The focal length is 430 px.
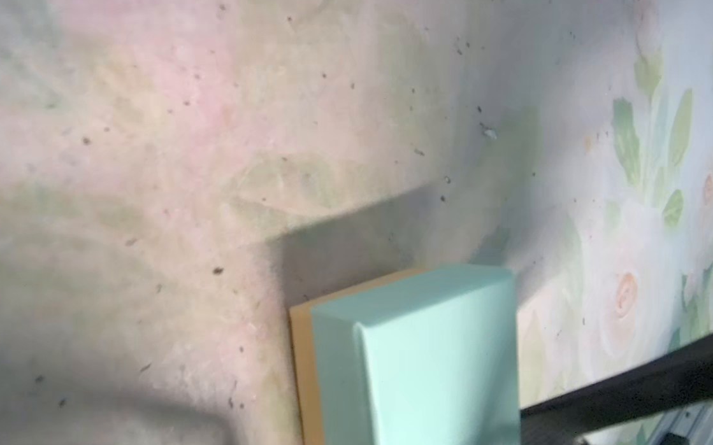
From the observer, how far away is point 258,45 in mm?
95

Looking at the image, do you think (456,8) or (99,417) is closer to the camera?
(99,417)

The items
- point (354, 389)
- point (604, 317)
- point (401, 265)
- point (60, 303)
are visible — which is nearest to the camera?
point (60, 303)

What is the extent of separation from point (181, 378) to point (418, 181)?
0.088 meters

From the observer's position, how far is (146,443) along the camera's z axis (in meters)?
0.078

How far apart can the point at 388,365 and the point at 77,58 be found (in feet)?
0.260

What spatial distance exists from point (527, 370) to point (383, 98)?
5.18 inches

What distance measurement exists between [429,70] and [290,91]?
2.10 inches

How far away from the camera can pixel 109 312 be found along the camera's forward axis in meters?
0.072

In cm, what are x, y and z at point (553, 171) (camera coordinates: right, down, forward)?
(7.6, -1.8, 20.4)

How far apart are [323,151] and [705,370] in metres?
0.103

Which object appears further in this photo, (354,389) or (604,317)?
(604,317)

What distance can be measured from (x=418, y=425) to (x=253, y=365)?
37mm

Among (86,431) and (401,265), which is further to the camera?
(401,265)

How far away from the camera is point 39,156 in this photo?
0.063 m

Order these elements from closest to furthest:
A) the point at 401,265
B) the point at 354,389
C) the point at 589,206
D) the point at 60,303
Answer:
1. the point at 60,303
2. the point at 354,389
3. the point at 401,265
4. the point at 589,206

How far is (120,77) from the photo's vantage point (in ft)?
0.239

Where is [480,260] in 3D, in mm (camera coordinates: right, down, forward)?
(41, 13, 167)

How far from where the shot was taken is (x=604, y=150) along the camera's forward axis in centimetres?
24.2

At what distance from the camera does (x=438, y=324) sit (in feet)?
0.321

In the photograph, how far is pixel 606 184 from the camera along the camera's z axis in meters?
0.247

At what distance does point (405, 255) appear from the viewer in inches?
5.36

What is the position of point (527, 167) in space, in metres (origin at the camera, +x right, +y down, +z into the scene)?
(0.061, -0.019, 0.188)
